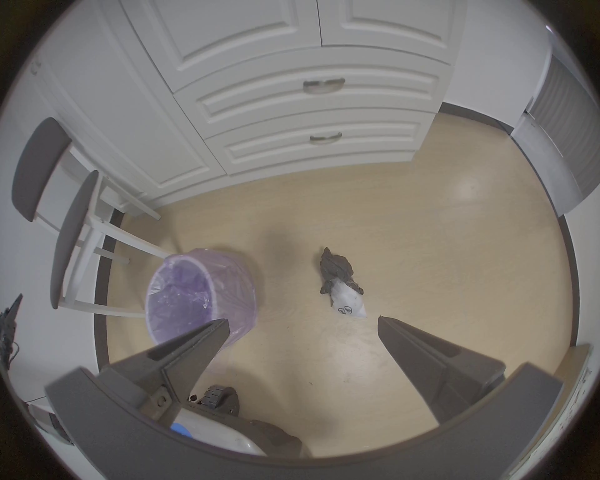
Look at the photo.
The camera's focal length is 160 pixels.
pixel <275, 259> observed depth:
21 inches
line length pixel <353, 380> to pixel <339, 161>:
30 inches
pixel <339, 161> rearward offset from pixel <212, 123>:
9 inches
